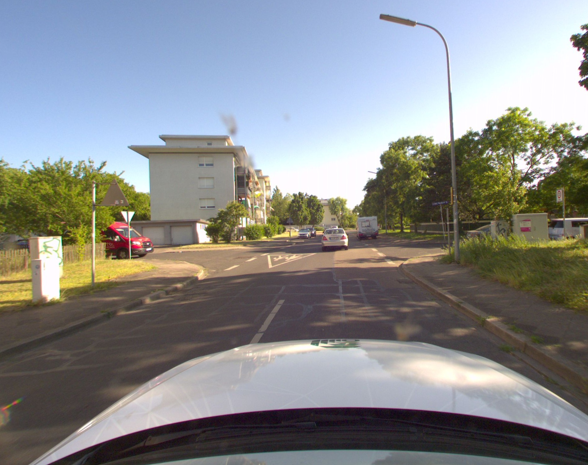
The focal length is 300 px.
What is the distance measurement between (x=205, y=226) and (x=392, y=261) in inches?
1218

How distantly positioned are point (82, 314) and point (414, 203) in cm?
2932

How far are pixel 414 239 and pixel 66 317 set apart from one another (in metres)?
25.4

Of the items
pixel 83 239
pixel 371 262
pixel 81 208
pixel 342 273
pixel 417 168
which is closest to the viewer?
pixel 342 273

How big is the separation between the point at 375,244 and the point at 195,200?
86.5 feet

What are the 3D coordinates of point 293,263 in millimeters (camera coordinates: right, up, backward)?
(38, -1332, -13425)

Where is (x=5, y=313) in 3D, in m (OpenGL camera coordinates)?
(-5.69, -1.59, -6.80)

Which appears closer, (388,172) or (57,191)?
(57,191)

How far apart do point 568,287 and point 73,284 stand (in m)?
12.4

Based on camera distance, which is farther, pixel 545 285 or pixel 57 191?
pixel 57 191

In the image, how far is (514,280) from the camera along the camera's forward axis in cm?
617

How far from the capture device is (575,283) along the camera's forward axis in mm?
5250

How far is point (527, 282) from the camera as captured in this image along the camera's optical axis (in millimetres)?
5870

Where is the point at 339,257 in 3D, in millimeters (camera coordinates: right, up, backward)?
(2370, -1221, -14909)

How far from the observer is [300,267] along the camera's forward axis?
1173 centimetres

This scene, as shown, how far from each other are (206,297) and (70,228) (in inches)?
516

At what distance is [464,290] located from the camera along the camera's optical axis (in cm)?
634

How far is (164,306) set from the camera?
7.13 metres

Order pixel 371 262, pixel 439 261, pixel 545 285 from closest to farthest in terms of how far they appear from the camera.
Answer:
pixel 545 285, pixel 439 261, pixel 371 262

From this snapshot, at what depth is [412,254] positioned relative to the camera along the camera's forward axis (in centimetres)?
1464

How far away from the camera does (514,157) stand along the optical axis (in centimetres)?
2384

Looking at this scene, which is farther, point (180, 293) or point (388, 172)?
point (388, 172)

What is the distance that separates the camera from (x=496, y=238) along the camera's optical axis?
13170 millimetres
